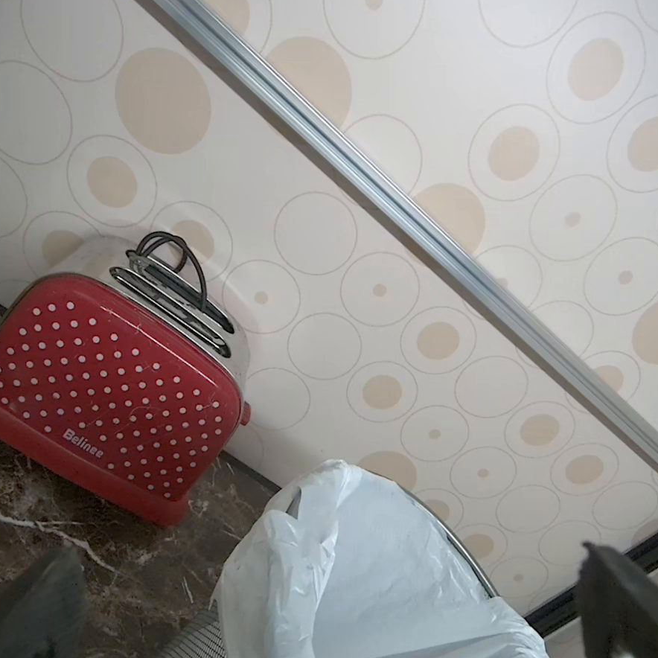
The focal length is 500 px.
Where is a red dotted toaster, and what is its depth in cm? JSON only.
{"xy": [103, 380], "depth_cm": 49.4}
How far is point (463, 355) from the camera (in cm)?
70.8
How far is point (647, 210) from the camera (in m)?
0.61
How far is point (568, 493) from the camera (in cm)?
81.7
